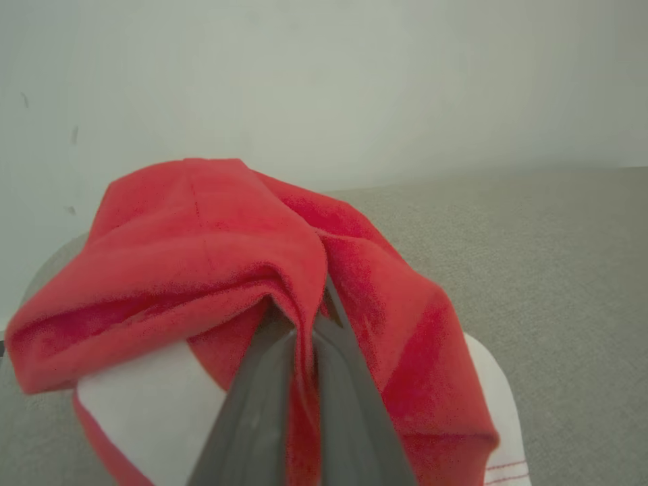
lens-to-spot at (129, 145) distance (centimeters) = 35.1
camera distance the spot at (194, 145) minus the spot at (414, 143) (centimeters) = -7.8
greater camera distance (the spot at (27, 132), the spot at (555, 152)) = spot at (555, 152)
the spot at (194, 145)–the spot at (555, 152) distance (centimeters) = 52.8
